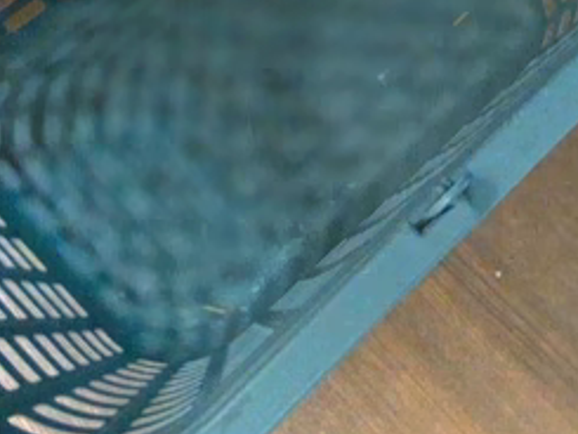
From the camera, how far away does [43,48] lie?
1.649 feet

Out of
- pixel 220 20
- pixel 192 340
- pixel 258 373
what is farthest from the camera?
pixel 220 20

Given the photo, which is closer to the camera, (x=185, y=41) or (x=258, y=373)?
(x=258, y=373)

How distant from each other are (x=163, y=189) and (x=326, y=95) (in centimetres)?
12.0

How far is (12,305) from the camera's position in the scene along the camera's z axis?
353 millimetres

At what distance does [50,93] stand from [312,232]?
185mm

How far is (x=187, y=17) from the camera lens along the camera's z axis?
20.10 inches

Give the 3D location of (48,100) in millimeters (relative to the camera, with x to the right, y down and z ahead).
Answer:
(-147, -73, 500)

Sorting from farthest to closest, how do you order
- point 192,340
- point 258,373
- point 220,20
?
point 220,20
point 192,340
point 258,373

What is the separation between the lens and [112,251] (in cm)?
48.4

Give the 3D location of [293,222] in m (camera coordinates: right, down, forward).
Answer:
(0.005, 0.003, 0.488)

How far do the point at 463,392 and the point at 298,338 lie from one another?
310 millimetres

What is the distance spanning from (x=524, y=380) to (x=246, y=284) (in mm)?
196

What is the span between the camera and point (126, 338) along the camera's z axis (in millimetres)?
474

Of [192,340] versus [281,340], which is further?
[192,340]

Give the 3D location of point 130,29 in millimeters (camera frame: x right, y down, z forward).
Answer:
(-100, -121, 508)

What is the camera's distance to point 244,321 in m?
0.475

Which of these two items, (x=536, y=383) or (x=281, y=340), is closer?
(x=281, y=340)

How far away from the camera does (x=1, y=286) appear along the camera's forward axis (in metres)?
0.358

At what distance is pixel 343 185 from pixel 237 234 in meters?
0.074

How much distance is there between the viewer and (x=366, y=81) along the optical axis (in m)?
0.505

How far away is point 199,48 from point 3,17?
11.5 cm

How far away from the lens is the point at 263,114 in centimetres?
50.0
